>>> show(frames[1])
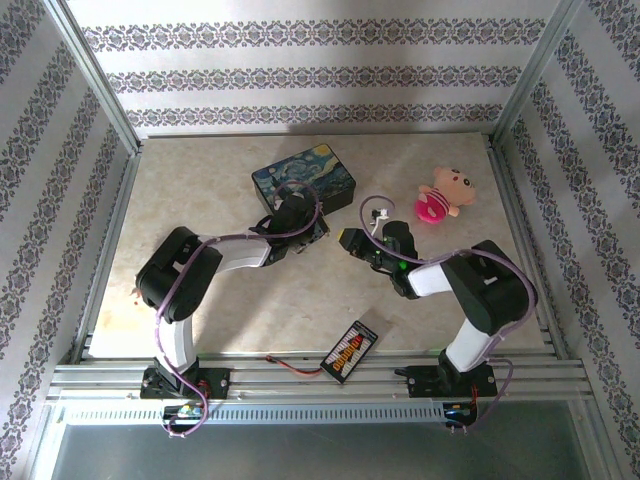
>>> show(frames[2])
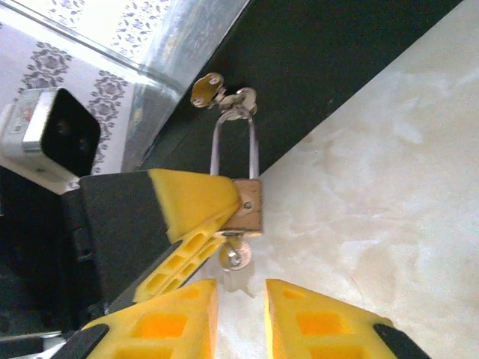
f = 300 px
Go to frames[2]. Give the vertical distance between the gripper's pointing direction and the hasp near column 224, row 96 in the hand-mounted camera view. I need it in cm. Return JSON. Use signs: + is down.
{"down_cm": -4.6}

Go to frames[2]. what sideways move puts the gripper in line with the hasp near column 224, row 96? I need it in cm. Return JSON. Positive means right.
{"right_cm": -0.8}

